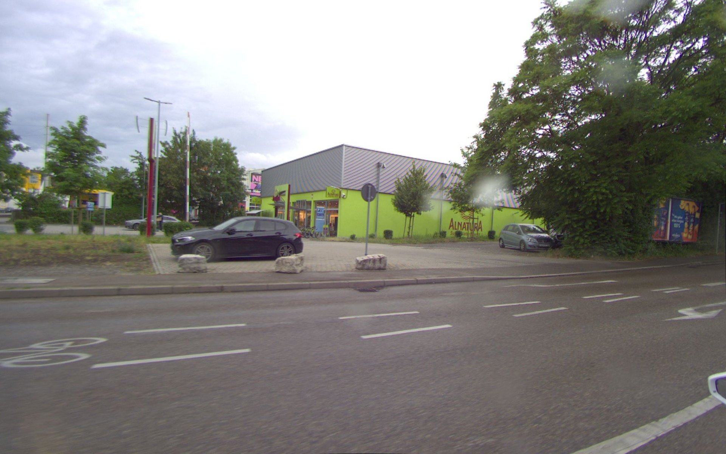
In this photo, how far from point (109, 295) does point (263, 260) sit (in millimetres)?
4915

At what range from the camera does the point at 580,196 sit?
17.5 metres

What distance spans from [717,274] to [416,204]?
1752 cm

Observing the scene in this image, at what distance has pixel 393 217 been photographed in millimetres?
33743

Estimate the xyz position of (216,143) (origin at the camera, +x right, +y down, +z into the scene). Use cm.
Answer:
(-2023, -1124, 5040)

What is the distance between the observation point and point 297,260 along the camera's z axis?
35.4ft

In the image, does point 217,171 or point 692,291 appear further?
point 217,171

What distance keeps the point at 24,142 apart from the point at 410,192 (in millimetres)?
41282

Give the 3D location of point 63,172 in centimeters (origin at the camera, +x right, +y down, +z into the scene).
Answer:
(-1553, -283, 1913)

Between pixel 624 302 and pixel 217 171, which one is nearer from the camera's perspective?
pixel 624 302

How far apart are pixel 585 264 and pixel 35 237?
2082 centimetres

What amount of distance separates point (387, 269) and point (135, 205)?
153 feet

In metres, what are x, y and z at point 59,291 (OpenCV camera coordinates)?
(-6.06, 1.18, 7.38)

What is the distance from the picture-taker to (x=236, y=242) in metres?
12.1

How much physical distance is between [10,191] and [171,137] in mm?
16942

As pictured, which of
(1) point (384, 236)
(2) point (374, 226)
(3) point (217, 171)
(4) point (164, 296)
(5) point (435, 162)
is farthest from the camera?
(3) point (217, 171)

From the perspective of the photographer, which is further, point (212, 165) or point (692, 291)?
point (212, 165)

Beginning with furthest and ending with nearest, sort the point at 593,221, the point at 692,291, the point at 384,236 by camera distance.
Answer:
the point at 384,236 → the point at 593,221 → the point at 692,291

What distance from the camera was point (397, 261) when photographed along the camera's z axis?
514 inches

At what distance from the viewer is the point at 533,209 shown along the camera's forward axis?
20921mm

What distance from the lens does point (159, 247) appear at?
533 inches

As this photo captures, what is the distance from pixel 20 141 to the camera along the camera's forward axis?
126 ft

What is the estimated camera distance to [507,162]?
18.3 metres
